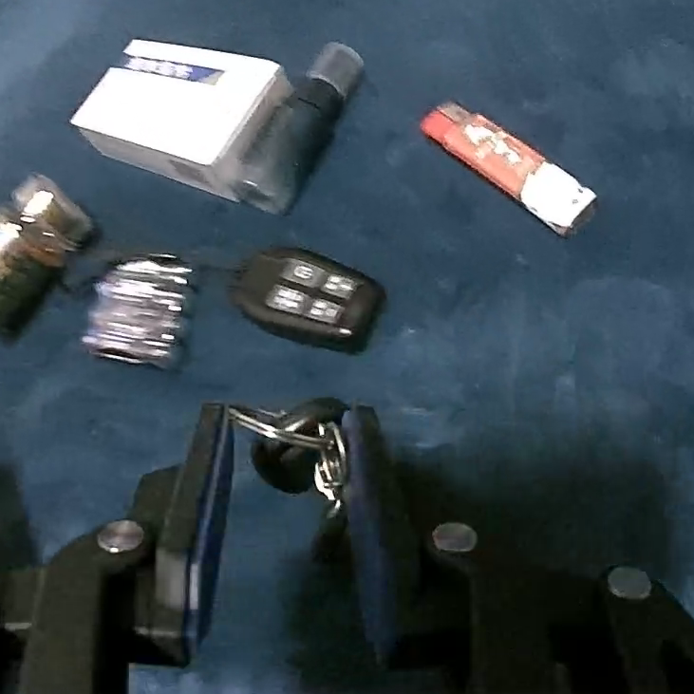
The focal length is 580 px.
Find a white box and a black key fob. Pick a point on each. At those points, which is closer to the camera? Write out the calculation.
White box: pixel (180, 113), depth ≈ 27.3 cm
Black key fob: pixel (296, 293), depth ≈ 22.6 cm
Comparison: 22.6 < 27.3
Closer: black key fob
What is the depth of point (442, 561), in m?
0.07
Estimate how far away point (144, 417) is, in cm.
24.4
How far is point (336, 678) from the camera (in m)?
0.17
